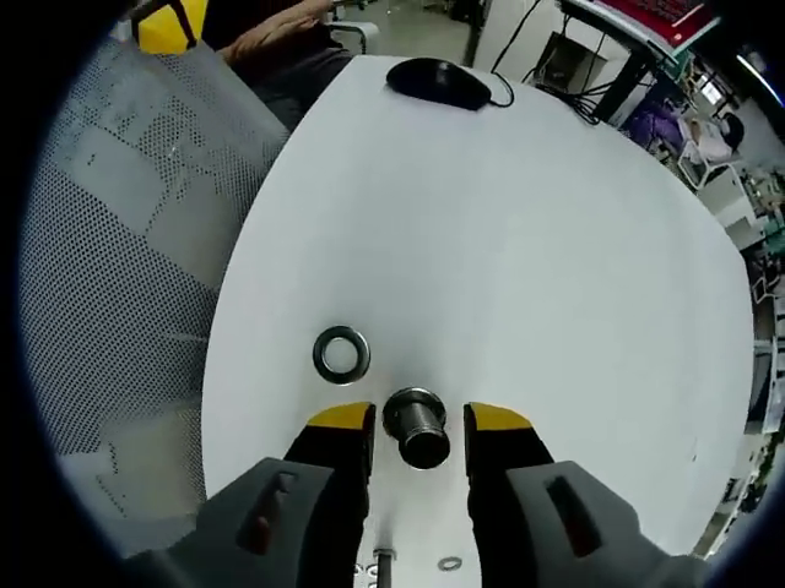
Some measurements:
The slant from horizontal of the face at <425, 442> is 5°.
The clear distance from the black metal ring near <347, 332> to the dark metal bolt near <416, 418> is 2.4 cm.
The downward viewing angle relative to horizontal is 77°.
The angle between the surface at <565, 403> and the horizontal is 0°.
